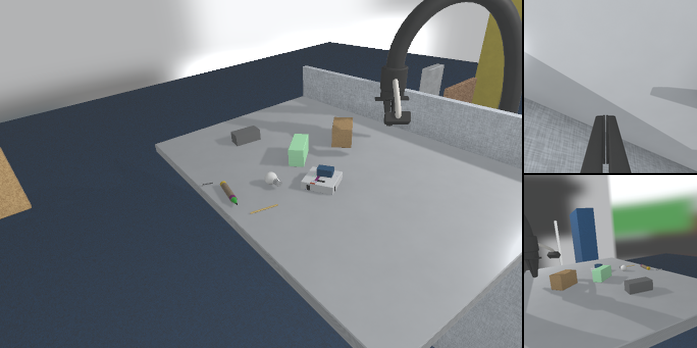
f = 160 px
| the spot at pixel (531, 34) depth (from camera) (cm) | 11.8 |
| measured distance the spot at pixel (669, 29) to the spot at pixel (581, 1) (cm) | 6.5 |
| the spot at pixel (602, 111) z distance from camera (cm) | 20.2 |
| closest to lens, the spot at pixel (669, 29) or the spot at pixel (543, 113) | spot at pixel (669, 29) |
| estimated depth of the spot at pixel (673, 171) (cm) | 37.0 |
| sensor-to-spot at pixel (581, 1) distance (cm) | 10.2 |
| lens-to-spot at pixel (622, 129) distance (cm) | 24.1 |
